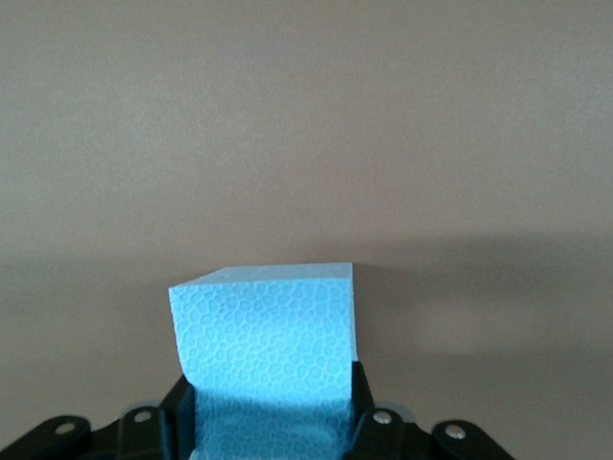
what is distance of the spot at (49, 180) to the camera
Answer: Estimated at 0.191 m.
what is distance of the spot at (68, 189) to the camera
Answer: Estimated at 0.191 m.
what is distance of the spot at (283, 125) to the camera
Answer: Estimated at 0.181 m.
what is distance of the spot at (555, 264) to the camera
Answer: Estimated at 0.178 m.
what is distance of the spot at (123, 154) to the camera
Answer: Estimated at 0.187 m.
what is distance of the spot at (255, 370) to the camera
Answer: Estimated at 0.127 m.
